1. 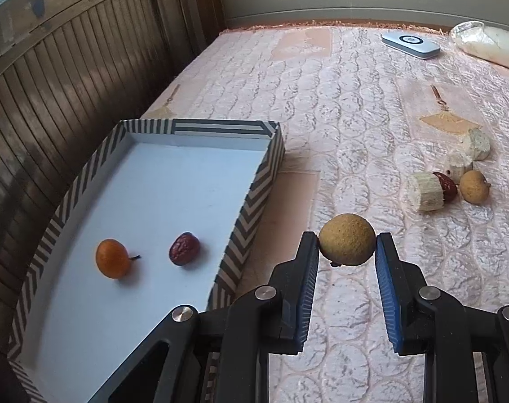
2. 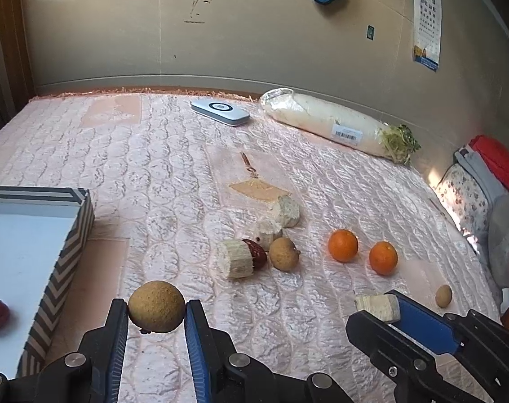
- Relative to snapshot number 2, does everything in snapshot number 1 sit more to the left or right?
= right
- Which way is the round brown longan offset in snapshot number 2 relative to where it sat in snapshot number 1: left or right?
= left
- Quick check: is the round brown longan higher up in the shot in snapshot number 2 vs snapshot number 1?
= no
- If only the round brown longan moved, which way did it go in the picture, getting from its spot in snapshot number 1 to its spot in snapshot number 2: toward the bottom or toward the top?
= toward the bottom
